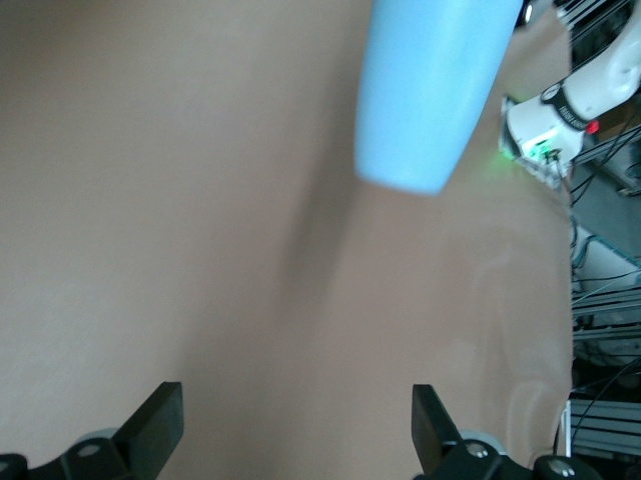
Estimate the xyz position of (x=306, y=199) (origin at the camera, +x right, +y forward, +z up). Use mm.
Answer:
(-28, 643, 74)

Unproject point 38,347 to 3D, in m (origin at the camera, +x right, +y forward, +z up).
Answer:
(-0.314, 0.424, -0.114)

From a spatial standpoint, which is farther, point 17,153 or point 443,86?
point 17,153

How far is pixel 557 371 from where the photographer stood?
0.81 metres

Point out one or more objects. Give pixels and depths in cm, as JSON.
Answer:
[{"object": "cup", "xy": [430, 89], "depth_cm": 16.6}]

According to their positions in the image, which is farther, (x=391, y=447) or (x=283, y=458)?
(x=391, y=447)

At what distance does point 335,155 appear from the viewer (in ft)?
2.29

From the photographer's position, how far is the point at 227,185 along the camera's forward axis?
1.916 feet

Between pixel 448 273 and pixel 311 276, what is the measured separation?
0.29m

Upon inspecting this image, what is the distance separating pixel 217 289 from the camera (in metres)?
0.53

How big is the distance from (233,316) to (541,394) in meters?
0.64

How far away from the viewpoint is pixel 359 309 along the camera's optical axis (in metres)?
0.63

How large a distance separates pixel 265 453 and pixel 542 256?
752 millimetres

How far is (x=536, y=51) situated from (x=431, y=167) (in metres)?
1.33

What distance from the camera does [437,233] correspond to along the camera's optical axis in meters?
0.76

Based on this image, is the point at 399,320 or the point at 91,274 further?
the point at 399,320

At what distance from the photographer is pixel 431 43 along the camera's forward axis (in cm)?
16.1

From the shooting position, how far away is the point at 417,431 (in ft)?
0.46
